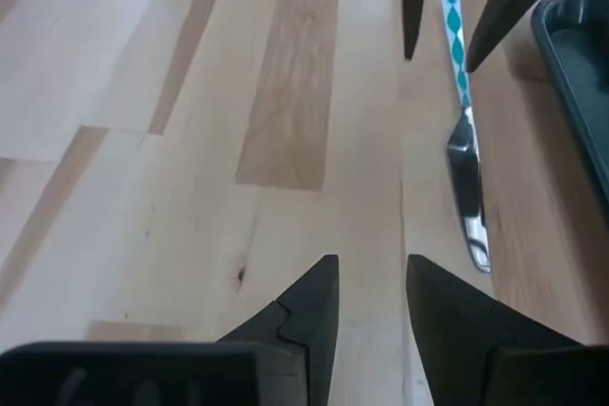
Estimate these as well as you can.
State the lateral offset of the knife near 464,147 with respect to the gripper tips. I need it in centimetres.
right 6.5 centimetres
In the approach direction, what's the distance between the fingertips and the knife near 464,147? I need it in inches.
4.8 inches
